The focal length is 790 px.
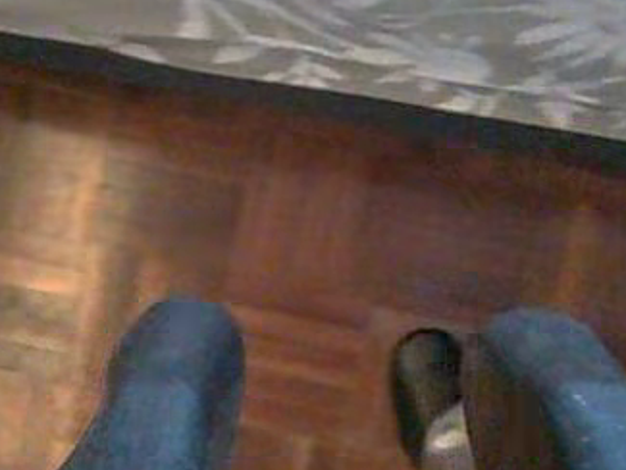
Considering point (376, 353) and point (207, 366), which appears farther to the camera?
point (376, 353)

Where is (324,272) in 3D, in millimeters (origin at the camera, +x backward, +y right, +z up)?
(-673, 9, -33)

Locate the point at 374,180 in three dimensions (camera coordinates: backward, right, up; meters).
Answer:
(-0.674, 0.052, 0.046)

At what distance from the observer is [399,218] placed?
672mm

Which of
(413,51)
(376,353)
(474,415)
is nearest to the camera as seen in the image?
(474,415)

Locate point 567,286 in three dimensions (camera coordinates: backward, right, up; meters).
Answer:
(-0.667, 0.217, -0.044)

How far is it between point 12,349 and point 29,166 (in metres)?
0.16

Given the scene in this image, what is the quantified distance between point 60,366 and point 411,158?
35.8 cm

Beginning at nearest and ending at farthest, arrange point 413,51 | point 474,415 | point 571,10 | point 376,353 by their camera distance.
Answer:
point 474,415 < point 571,10 < point 413,51 < point 376,353

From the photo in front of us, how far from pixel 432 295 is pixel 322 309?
0.10m

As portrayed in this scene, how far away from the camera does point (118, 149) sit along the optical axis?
68.3cm

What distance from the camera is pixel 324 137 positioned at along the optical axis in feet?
2.22

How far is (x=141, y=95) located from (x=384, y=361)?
0.31 m

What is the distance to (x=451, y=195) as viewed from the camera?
0.67 meters

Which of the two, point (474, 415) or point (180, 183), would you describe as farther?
point (180, 183)

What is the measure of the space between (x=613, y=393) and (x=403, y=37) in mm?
349

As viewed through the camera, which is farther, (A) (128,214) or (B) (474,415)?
(A) (128,214)

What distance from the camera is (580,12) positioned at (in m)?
0.36

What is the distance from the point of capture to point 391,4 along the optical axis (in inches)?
14.78

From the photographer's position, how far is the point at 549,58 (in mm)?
401

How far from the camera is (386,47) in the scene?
0.41m

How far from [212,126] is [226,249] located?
0.352 ft

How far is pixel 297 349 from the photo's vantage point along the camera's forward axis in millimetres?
670
